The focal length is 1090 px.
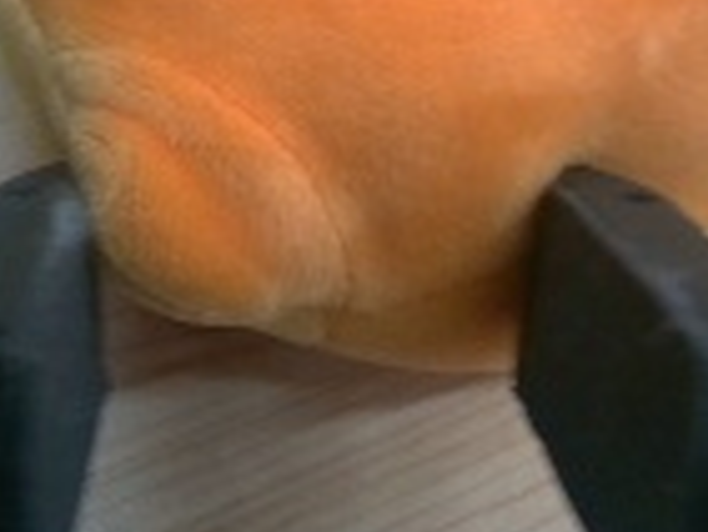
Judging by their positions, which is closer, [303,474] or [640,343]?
[640,343]

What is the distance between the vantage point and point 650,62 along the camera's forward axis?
8.8 centimetres

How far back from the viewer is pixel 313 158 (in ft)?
0.285

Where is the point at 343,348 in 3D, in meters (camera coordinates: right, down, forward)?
(-0.001, 0.008, 0.101)

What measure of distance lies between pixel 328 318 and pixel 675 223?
0.096 ft

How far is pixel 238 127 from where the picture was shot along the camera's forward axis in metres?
0.084

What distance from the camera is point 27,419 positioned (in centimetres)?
7.1

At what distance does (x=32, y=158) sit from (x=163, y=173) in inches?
3.01

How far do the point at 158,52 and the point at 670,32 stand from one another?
0.041 meters

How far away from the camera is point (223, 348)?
5.69 inches

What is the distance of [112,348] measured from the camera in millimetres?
142

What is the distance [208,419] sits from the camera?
0.140m

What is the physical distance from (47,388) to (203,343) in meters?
0.069

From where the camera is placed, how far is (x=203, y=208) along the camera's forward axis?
0.085 m

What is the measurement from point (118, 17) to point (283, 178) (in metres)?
0.018

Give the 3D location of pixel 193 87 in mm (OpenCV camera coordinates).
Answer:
(-13, -14, 83)

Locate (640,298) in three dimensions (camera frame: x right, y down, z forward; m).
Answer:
(0.020, 0.002, 0.079)

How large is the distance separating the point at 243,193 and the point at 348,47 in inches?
0.55

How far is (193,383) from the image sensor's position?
0.464 ft
